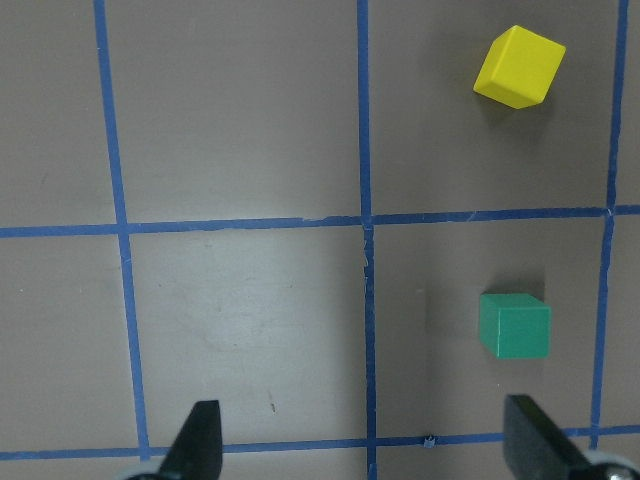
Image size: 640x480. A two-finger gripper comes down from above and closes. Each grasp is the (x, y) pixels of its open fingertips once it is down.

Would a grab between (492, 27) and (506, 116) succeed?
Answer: Yes

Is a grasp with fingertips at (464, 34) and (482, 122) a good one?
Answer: No

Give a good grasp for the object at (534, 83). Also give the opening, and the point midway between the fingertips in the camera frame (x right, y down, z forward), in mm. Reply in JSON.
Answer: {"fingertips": [[476, 103], [540, 33]], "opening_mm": 82, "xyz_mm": [168, -158, 421]}

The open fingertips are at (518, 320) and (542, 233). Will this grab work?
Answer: No

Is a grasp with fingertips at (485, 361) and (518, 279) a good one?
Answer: Yes

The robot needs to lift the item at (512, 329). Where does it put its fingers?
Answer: [[492, 359], [521, 283]]

